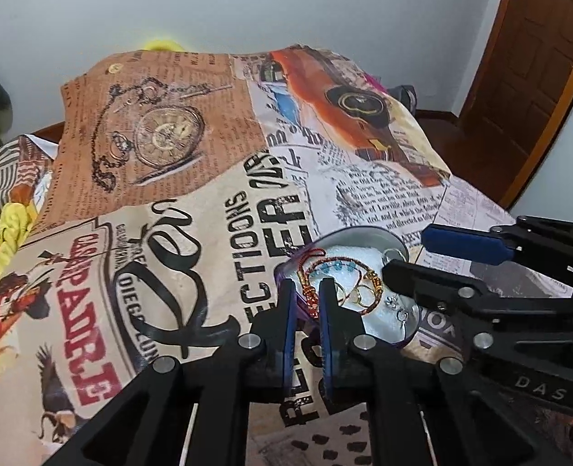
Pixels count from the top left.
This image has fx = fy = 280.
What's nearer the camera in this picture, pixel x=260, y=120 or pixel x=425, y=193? Pixel x=425, y=193.
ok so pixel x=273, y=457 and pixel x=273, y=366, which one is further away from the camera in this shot Pixel x=273, y=457.
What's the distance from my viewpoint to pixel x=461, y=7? 110.2cm.
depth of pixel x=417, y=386 6.2cm.
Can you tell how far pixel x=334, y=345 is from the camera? 8.1cm.
